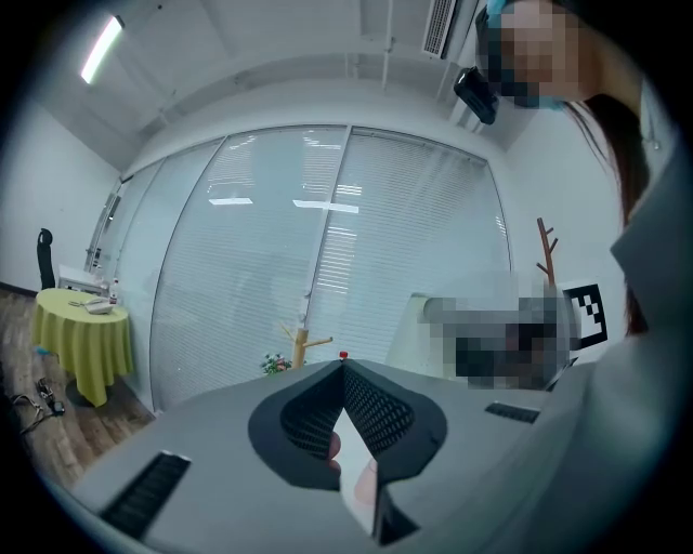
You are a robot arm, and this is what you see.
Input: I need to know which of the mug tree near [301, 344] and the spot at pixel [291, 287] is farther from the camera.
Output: The spot at pixel [291, 287].
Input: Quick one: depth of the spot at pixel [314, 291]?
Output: 70.4cm.
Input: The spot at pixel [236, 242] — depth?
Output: 75.3cm.
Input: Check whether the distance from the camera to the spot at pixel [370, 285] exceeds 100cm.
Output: No.
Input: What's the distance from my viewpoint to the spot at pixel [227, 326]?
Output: 67.5cm.
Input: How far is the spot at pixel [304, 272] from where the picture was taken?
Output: 71.6cm.
